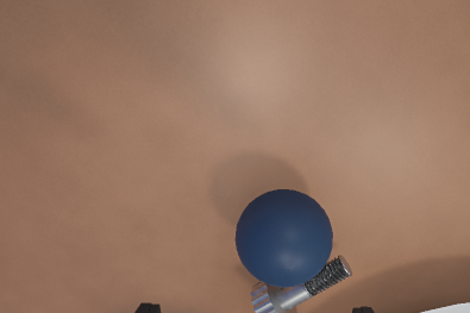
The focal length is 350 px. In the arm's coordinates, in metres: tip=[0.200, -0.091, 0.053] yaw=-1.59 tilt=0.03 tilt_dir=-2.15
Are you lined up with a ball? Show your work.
Ball: at (283, 238)
Where the gripper would land: (256, 232)
Error right in the picture ≈ 0.011 m
Error up in the picture ≈ 0.001 m
Picture right, in the arm's axes = (cos(yaw), sin(yaw)) = (cos(-1.59), sin(-1.59)) = (-0.019, -1.000)
Picture up, in the arm's axes = (-sin(yaw), cos(yaw)) = (1.000, -0.019)
Move = error right · picture right + error up · picture up = 0.011 · (-0.019, -1.000) + 0.001 · (1.000, -0.019) = (0.001, -0.011) m
Target = tip + move = (0.200, -0.091) + (0.001, -0.011) = (0.201, -0.102) m
Length of the move = √(0.001² + (-0.011)²) = 0.011 m
Lined up (within 0.02 m)? 0.011 < 0.02, so yes
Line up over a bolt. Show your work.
Bolt: at (282, 300)
Where the gripper would land: (256, 232)
Error right in the picture ≈ 0.015 m
Error up in the picture ≈ -0.055 m
Picture right, in the arm's axes = (cos(yaw), sin(yaw)) = (cos(-1.59), sin(-1.59)) = (-0.019, -1.000)
Picture up, in the arm's axes = (-sin(yaw), cos(yaw)) = (1.000, -0.019)
Move = error right · picture right + error up · picture up = 0.015 · (-0.019, -1.000) + (-0.055) · (1.000, -0.019) = (-0.055, -0.014) m
Target = tip + move = (0.200, -0.091) + (-0.055, -0.014) = (0.145, -0.105) m
Length of the move = √((-0.055)² + (-0.014)²) = 0.057 m
Lined up before moving (within 0.02 m)? 0.057 ≥ 0.02, so no
